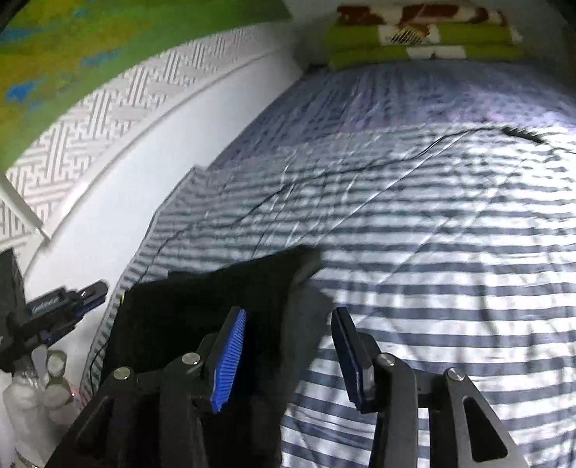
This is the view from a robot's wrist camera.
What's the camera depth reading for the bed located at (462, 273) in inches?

About 6.8 inches

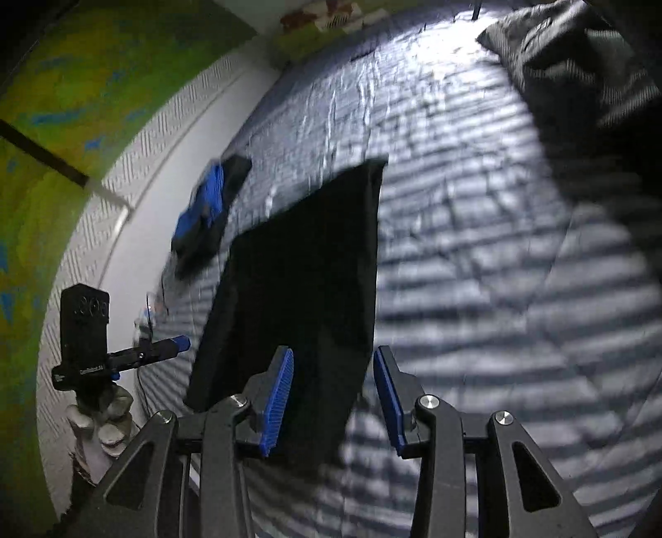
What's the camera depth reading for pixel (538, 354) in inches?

About 3.8 inches

